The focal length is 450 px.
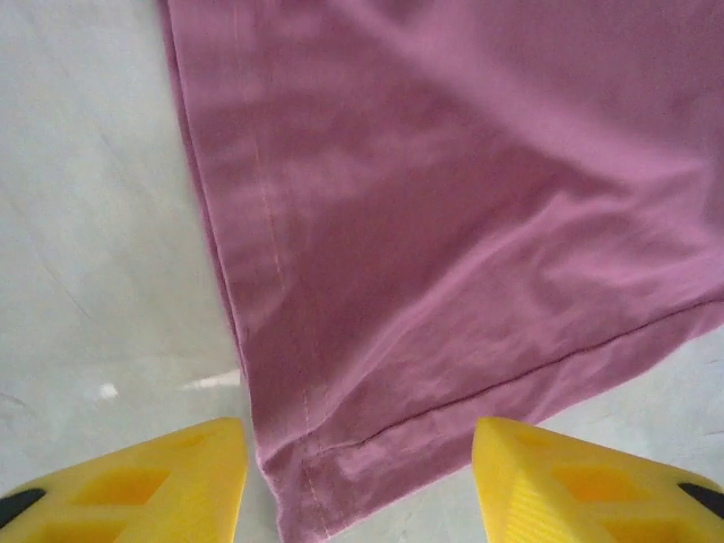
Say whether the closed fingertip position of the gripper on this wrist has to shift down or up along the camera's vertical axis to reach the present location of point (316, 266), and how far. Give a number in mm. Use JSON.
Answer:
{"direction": "up", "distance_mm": 37}

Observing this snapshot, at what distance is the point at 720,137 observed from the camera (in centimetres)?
17.3

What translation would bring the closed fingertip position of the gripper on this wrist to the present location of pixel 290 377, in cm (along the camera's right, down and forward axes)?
(-2.0, -0.4, 4.0)

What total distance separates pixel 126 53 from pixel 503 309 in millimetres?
134

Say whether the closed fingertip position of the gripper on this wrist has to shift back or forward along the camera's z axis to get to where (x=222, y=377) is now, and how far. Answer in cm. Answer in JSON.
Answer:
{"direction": "forward", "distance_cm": 3.3}

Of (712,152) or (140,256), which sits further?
(712,152)

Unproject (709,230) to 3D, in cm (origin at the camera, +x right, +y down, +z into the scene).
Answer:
(14.9, -1.8, 18.5)

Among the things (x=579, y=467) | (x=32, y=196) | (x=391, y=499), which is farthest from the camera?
(x=391, y=499)

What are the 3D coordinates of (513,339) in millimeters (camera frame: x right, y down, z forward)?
(57, 24, 160)

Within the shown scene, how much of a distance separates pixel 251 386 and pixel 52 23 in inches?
3.97

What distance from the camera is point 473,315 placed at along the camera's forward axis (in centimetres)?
15.1

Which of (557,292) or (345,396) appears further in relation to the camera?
(557,292)

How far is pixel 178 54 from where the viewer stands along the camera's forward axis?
0.106 m

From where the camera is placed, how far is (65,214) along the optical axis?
4.13 inches

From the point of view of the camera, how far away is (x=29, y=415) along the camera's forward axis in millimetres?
111

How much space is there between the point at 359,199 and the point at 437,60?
0.046 m

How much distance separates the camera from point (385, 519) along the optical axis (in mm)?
157

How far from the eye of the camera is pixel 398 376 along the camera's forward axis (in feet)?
0.480

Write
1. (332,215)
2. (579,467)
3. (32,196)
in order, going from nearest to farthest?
(579,467) < (32,196) < (332,215)

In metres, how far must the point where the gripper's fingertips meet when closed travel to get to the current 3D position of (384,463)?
0.067

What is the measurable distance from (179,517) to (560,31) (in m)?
0.164

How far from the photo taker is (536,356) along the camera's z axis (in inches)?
6.51

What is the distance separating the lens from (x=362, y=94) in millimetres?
123

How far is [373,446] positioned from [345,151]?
0.096 metres

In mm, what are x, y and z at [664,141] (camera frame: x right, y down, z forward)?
(116, -49, 164)

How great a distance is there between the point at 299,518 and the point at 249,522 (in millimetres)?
16
